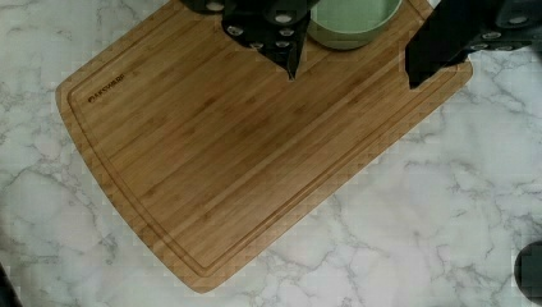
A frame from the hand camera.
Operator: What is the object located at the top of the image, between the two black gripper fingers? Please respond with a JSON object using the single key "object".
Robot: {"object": "green bowl"}
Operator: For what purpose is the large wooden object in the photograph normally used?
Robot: Cutting and preparing food
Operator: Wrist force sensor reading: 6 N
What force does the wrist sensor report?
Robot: 6 N
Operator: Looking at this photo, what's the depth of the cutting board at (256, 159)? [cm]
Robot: Somewhere near 43.4 cm.
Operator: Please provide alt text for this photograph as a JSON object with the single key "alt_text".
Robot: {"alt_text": "Overhead view of a wooden cutting board and a green bowl on a marble-patterned surface, with black gripper fingers at the top edge."}
